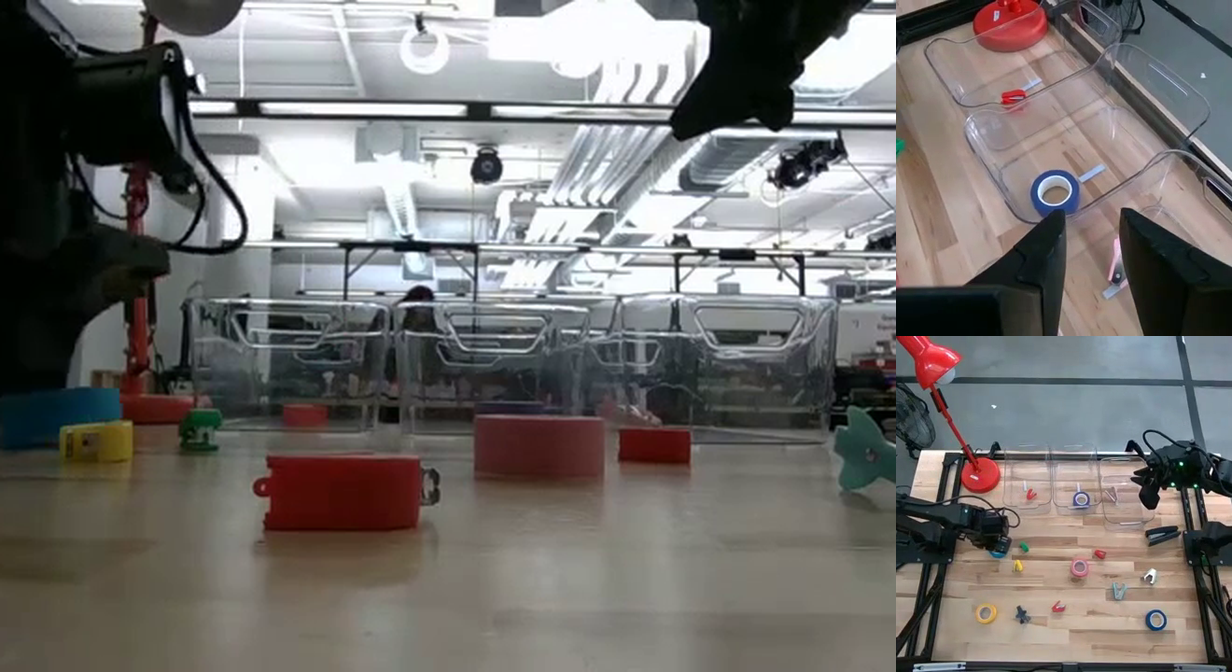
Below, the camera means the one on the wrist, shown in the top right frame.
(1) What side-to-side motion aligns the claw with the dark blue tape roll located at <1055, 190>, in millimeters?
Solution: Left by 28 mm.
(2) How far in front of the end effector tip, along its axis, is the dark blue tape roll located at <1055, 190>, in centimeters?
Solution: 26.6 cm.
